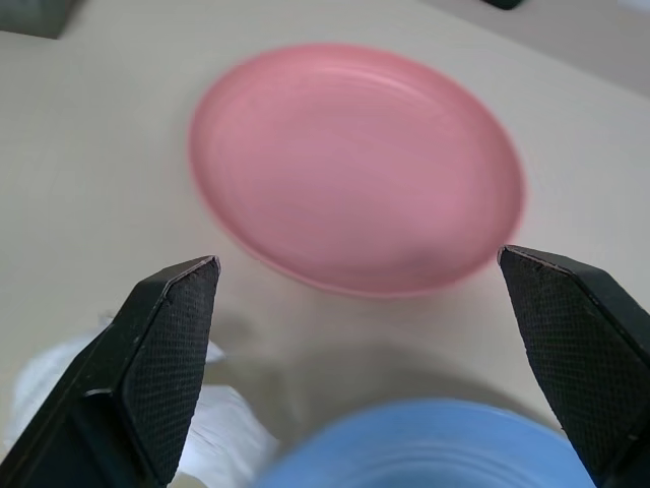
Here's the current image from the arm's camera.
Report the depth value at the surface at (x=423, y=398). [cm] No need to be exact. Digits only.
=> 18
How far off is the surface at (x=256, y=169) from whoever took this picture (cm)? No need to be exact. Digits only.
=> 24
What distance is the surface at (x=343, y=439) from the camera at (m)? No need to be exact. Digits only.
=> 0.15
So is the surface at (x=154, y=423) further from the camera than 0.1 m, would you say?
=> No
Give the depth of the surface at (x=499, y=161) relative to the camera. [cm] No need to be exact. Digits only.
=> 26
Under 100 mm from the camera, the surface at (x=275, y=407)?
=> No
